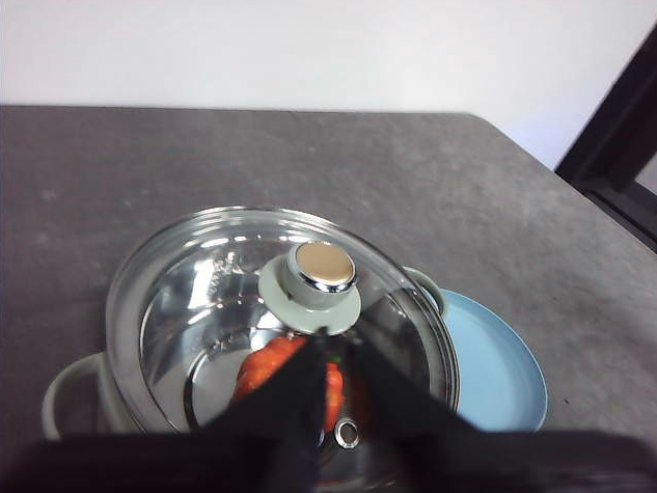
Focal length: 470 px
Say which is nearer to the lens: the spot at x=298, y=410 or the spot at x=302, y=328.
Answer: The spot at x=298, y=410, it seems.
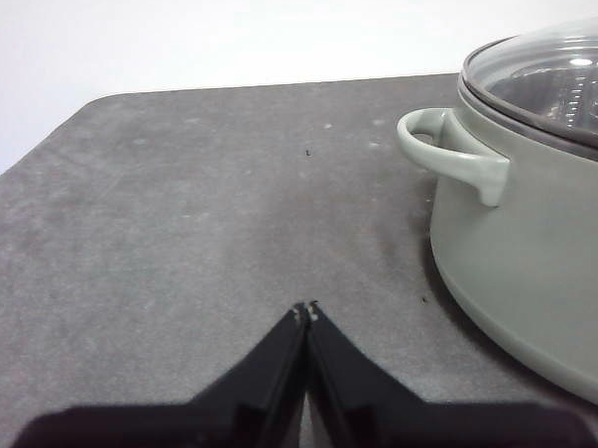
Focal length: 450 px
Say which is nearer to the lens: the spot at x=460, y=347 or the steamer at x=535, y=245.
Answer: The steamer at x=535, y=245, it seems.
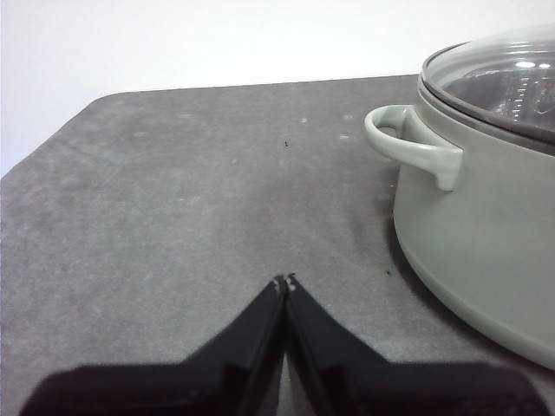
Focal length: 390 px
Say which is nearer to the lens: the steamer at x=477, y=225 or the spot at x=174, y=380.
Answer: The spot at x=174, y=380, it seems.
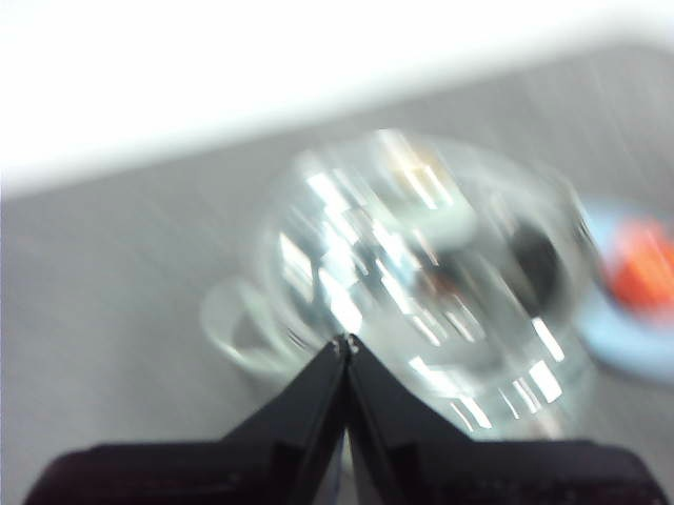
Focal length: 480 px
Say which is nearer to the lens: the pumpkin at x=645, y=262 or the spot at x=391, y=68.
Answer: The pumpkin at x=645, y=262, it seems.
